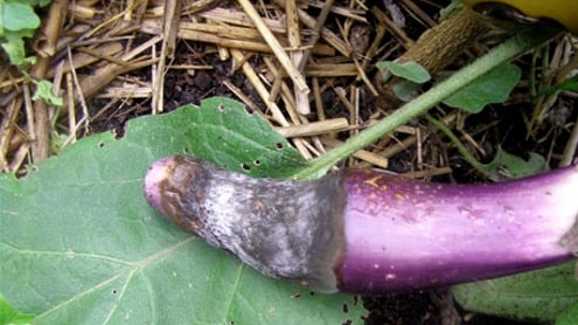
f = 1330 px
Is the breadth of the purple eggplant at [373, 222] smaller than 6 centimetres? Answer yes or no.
Yes.
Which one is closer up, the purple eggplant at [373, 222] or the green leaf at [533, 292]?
The purple eggplant.
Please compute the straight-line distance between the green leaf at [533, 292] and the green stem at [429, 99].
About 6.9 centimetres.
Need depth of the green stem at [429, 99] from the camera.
About 39.8 centimetres.
